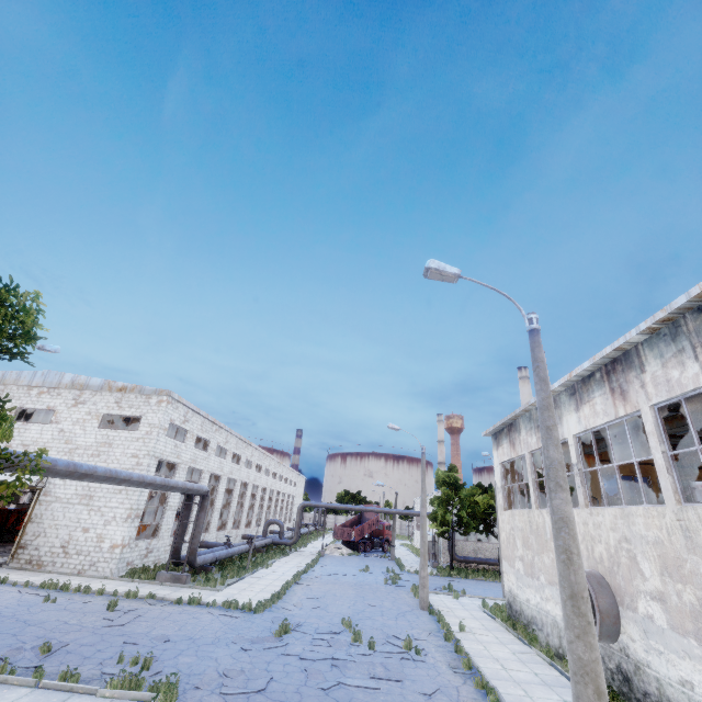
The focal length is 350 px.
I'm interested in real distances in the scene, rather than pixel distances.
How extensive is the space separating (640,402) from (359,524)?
4598 cm

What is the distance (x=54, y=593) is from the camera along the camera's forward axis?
1639cm

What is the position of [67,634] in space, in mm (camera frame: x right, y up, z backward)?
(-9687, -9687, -11992)

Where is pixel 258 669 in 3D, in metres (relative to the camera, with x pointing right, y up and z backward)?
(-2.80, -9.62, -10.59)

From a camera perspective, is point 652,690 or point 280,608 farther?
point 280,608

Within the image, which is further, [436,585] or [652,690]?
[436,585]

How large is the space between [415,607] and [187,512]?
14.7 metres

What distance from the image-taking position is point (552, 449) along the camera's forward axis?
667 centimetres

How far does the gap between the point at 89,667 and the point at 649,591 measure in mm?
15777

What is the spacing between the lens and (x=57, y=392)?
25.4m

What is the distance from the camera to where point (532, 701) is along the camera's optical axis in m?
10.2

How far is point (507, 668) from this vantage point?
12383 millimetres

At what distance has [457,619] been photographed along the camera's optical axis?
60.0 feet

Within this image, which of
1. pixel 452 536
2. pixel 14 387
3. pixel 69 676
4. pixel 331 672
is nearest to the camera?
pixel 69 676

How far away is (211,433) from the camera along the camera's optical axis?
105 feet

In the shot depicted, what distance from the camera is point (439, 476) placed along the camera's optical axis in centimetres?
3794

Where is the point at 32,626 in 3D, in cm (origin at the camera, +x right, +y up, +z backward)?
(-1123, -973, -1238)

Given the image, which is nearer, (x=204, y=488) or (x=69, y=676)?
(x=69, y=676)

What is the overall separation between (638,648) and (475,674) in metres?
4.99

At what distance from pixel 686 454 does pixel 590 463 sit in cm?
971

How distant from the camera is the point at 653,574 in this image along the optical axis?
9586 millimetres

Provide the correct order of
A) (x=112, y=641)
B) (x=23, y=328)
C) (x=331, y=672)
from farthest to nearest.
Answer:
1. (x=112, y=641)
2. (x=331, y=672)
3. (x=23, y=328)

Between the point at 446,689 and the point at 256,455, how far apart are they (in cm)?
3816
